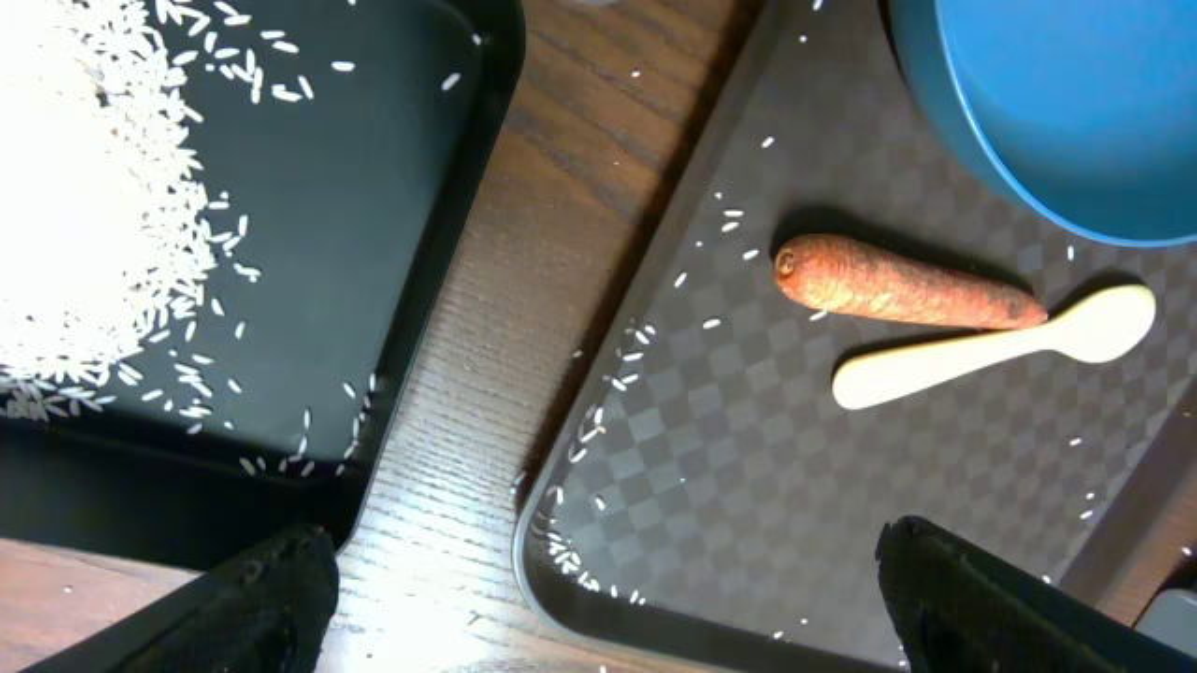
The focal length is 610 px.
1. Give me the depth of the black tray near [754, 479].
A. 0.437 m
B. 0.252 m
B
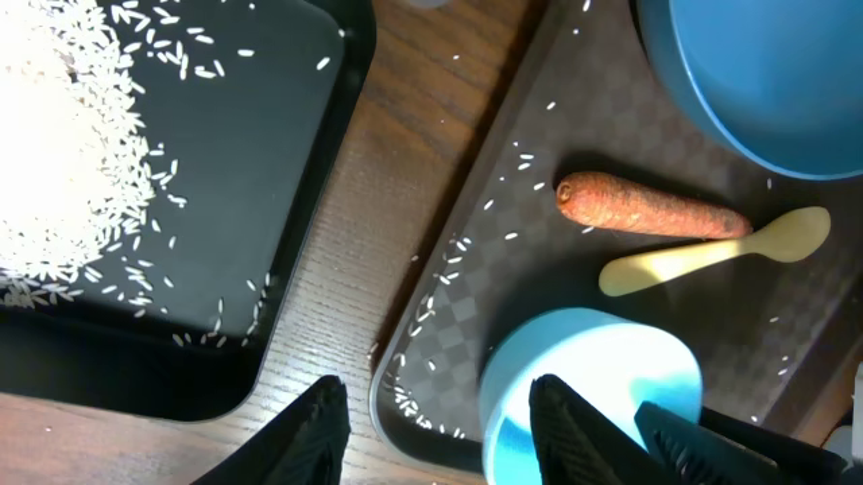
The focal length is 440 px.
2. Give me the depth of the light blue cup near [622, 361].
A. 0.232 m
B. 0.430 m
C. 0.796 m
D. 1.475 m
A
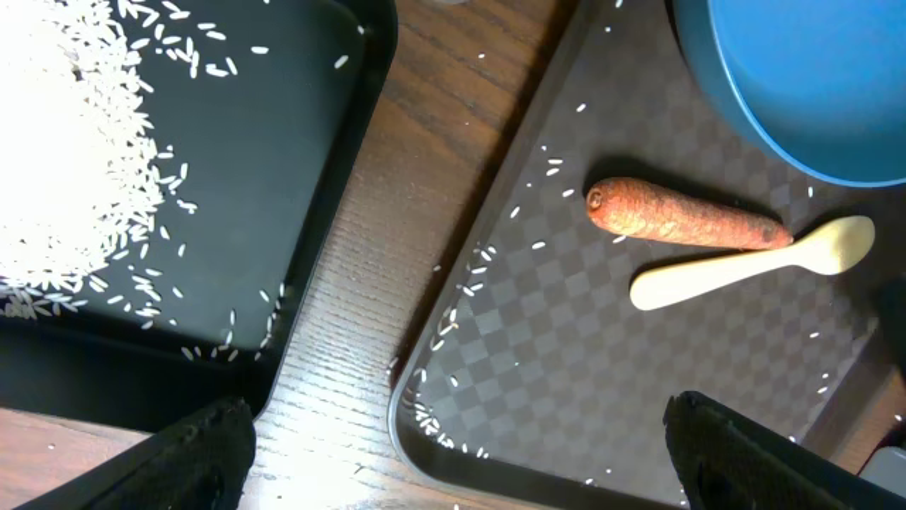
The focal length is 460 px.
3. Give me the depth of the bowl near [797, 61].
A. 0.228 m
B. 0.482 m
A
